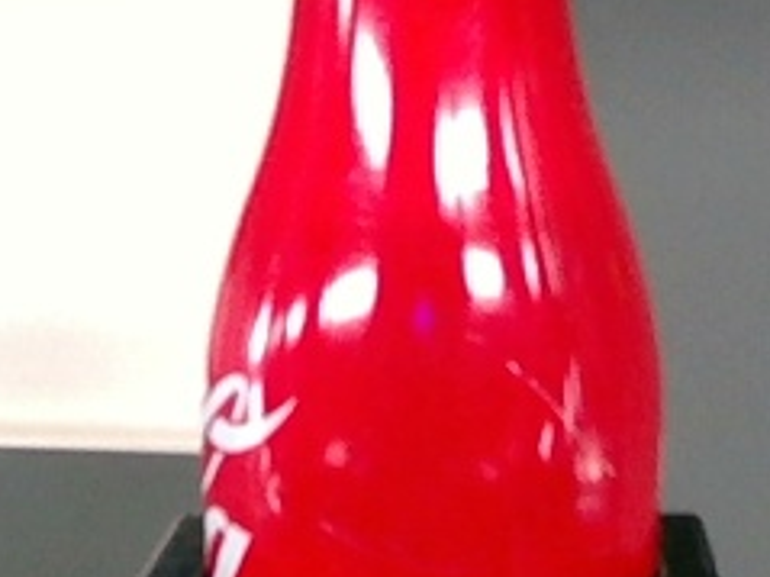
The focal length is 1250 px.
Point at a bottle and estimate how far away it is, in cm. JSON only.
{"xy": [430, 311], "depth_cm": 10.6}
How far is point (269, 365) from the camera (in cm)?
11.0
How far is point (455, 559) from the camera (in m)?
0.11
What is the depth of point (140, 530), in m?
0.48
